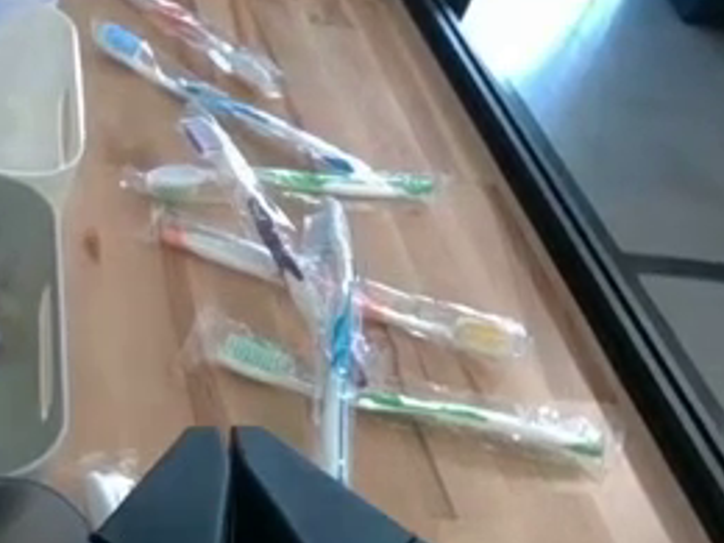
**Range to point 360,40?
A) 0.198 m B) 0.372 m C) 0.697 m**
C

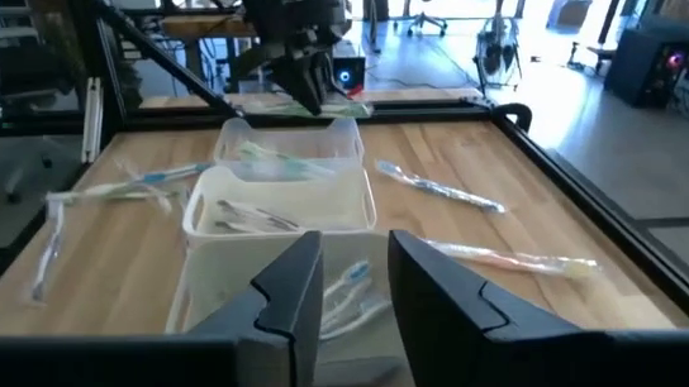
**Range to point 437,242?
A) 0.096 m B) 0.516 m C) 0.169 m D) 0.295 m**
B

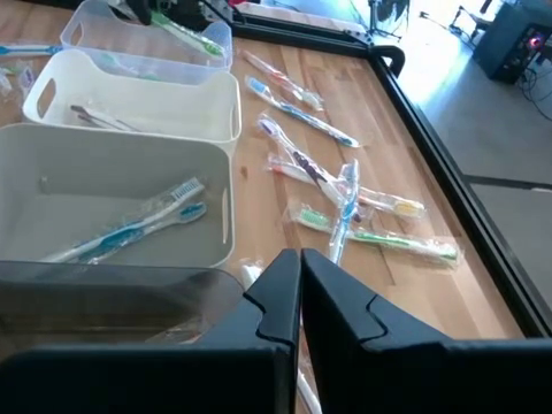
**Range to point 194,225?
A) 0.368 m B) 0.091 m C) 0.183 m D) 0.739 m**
A

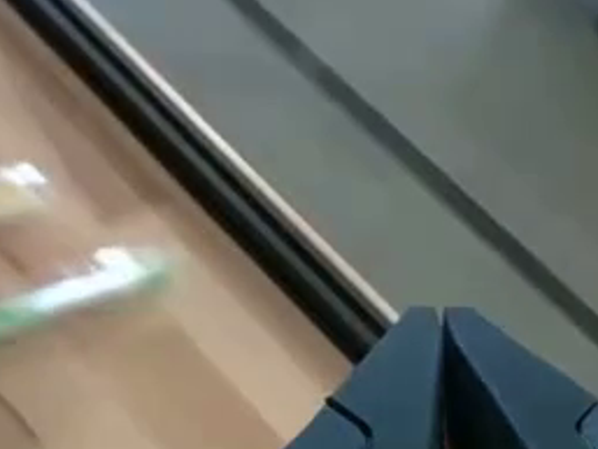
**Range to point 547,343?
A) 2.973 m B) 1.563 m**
B

